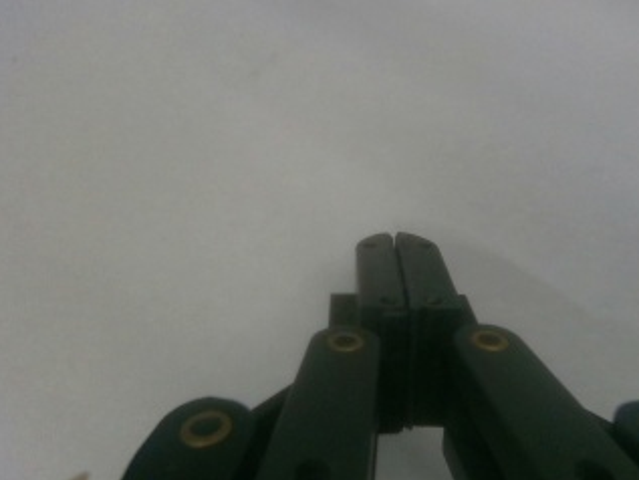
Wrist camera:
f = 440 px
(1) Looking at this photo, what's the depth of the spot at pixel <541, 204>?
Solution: about 12.7 centimeters
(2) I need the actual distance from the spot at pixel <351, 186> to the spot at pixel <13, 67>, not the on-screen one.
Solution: about 14.0 centimeters
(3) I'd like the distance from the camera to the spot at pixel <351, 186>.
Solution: about 13.8 centimeters
